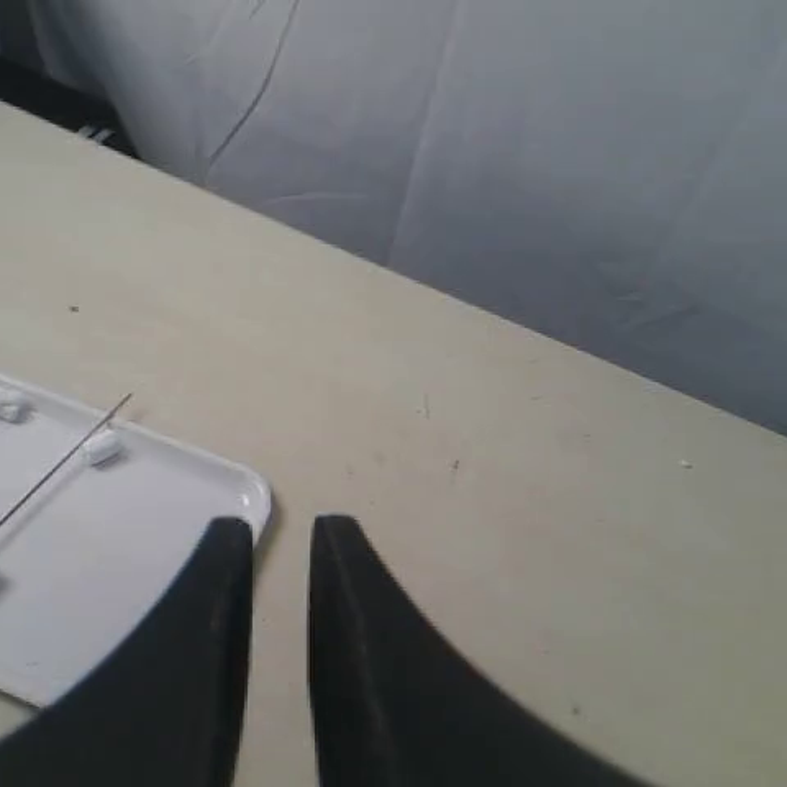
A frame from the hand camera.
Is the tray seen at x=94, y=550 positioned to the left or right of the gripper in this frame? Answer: Left.
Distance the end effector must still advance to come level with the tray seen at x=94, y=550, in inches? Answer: 14.1 inches.
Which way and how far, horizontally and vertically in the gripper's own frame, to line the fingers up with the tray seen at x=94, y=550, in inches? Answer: Left: 4.8 inches and down: 9.2 inches.
